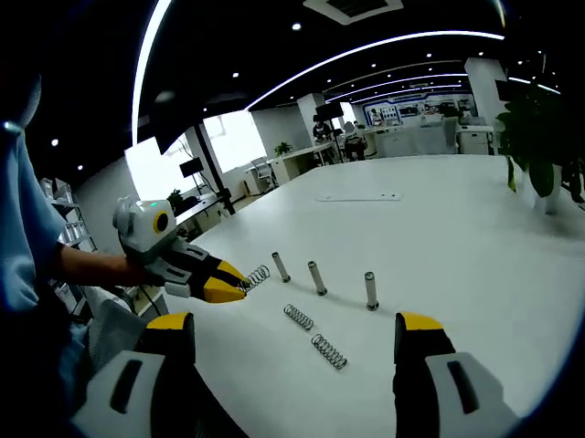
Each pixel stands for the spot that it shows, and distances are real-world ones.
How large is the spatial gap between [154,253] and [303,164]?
4.306 meters

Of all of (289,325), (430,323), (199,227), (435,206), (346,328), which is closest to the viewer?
(430,323)

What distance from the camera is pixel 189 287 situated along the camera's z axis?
19.0 cm

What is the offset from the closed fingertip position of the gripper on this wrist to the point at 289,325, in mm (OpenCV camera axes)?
(-13, 77, 120)

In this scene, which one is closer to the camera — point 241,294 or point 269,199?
point 241,294

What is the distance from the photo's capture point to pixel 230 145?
4.614 metres

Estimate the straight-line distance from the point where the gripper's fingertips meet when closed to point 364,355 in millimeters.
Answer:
115

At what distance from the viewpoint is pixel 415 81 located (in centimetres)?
389.7

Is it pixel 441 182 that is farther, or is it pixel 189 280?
pixel 441 182

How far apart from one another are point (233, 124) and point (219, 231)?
16.265ft

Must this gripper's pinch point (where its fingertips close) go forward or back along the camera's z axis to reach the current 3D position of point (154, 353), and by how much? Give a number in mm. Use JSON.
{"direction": "back", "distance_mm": 70}

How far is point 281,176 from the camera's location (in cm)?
412.9

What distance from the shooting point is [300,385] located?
0.157m

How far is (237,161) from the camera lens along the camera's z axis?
4.805 meters

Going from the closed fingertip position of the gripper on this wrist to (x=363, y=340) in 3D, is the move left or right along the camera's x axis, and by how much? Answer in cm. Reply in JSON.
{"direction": "right", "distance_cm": 7.4}

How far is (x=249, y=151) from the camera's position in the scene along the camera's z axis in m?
4.976

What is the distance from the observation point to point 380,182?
2.122ft

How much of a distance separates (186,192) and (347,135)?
3939 millimetres

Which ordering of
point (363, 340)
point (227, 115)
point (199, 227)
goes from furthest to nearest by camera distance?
point (227, 115) → point (199, 227) → point (363, 340)

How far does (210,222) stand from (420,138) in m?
2.967

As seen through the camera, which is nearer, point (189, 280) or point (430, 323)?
point (430, 323)

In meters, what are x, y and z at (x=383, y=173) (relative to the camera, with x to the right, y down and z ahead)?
(0.365, -0.220, 0.727)

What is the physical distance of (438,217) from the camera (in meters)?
0.333

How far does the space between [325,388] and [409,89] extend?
708.0cm

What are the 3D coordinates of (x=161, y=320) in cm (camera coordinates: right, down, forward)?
(-7.6, 5.4, 8.0)

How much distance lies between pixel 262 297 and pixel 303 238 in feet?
0.623

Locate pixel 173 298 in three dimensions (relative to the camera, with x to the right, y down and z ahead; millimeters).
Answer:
(-309, 183, 390)
